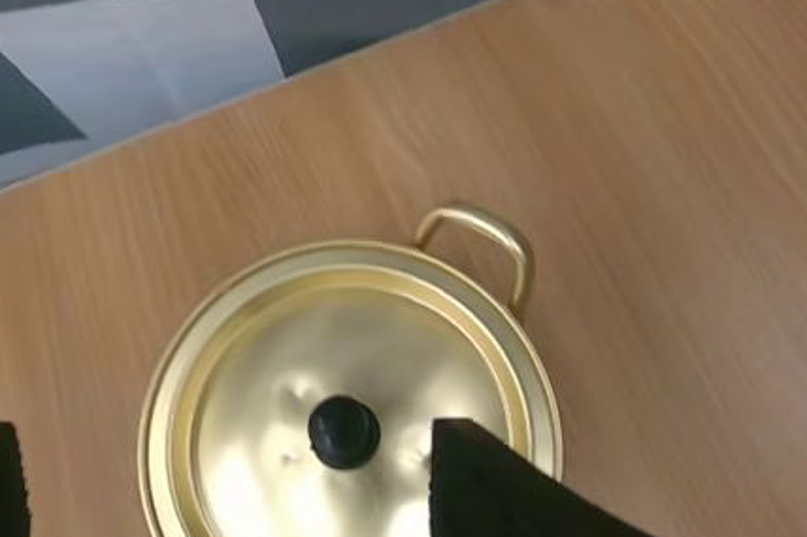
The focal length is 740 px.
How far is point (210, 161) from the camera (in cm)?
43.8
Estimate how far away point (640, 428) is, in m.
0.341
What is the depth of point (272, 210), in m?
0.419
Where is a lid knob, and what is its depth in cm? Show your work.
Location: (344, 428)
Endpoints: (344, 396), (344, 468)
Size in the image = 468 − 396 = 72 px
Actual size ≈ 2.6 cm
Depth = focal length × actual size / size in the image = 740 × 2.6 / 72 = 26.7 cm
